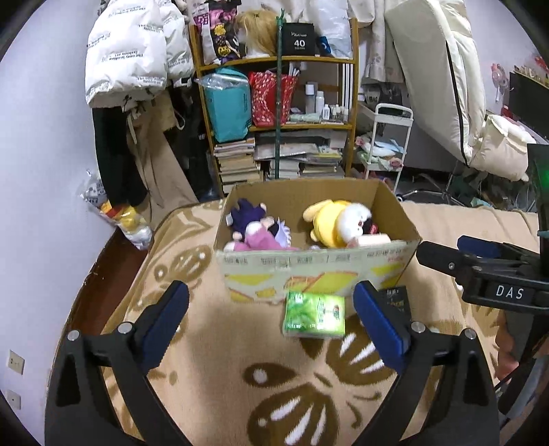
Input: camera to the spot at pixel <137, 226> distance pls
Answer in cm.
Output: 89.3 centimeters
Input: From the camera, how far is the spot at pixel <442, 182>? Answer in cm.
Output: 123.1 centimeters
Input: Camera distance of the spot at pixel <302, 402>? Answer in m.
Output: 0.177 meters
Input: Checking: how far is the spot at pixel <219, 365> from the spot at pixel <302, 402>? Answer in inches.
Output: 4.4 inches
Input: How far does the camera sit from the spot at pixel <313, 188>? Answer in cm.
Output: 32.4 centimeters
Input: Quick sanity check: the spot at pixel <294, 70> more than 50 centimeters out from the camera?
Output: Yes
